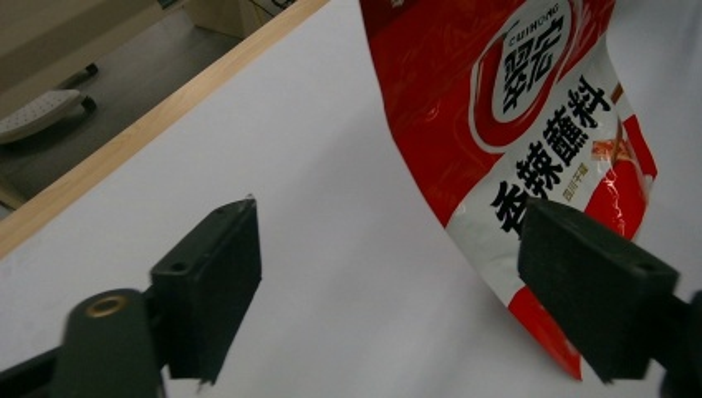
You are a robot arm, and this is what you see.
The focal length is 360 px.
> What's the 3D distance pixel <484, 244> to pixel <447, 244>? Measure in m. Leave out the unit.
0.091
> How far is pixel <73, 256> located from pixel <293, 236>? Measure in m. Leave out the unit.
0.197
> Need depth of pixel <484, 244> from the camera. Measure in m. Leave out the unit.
0.164
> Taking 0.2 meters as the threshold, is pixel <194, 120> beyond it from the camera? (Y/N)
Y.
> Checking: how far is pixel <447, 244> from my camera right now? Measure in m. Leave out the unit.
0.254
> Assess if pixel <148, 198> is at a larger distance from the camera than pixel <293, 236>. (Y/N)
Y.
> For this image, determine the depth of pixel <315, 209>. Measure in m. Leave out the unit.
0.292
